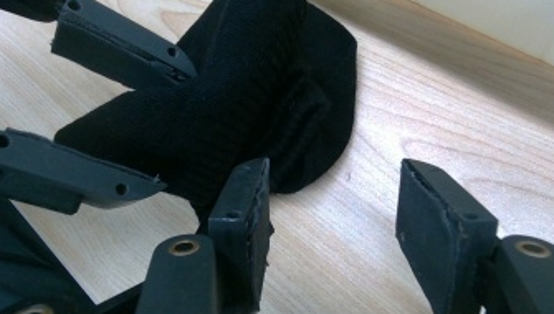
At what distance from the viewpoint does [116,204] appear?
0.10 meters

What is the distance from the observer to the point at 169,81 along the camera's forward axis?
0.413 ft

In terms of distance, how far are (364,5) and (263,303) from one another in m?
0.14

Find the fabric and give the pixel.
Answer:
(258, 73)

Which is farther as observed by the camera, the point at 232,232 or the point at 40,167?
the point at 40,167

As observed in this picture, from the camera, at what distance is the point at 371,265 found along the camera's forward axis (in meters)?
0.13

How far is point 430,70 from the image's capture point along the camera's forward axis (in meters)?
0.15

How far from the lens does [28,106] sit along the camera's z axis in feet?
0.71

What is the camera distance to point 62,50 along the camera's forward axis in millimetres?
112

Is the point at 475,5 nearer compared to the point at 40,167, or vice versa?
the point at 40,167

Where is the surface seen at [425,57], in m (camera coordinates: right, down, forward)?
(0.066, -0.044, 0.154)

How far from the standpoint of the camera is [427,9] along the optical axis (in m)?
0.16

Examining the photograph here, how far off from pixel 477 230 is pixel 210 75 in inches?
4.09

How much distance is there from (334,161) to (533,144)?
0.250 feet

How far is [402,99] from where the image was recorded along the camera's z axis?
151 mm

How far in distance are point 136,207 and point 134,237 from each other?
0.046 feet

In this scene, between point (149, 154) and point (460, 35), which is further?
point (460, 35)

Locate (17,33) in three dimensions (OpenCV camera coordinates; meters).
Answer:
(-0.165, -0.079, 0.243)
